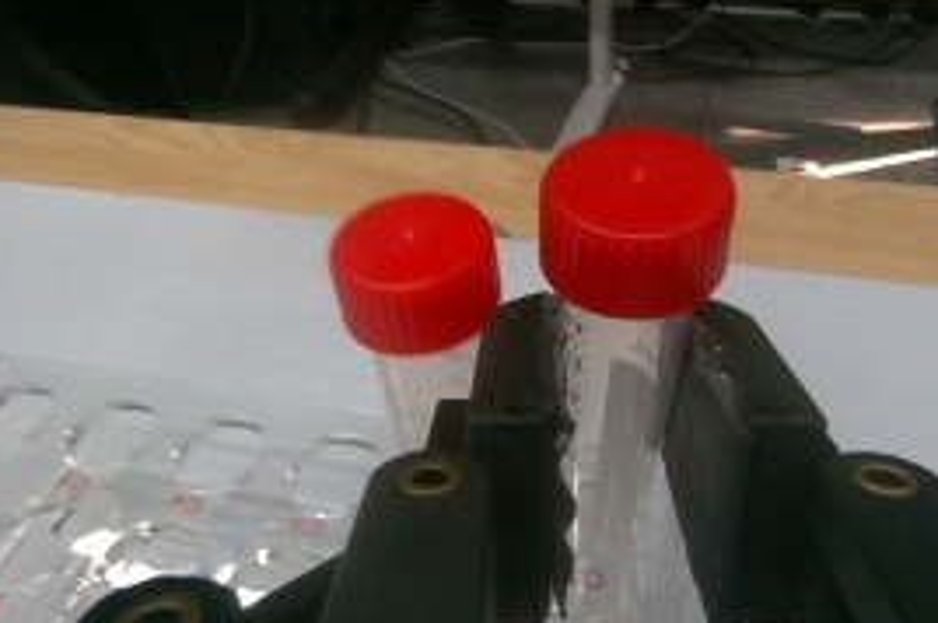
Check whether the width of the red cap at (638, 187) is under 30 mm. Yes
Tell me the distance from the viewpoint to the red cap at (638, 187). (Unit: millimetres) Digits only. 69
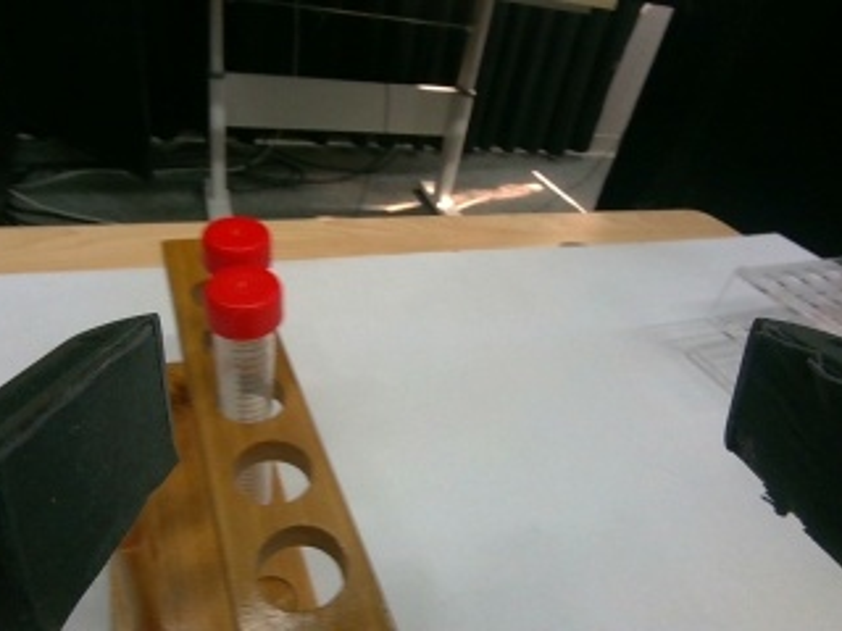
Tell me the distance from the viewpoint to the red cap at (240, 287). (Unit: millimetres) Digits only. 153
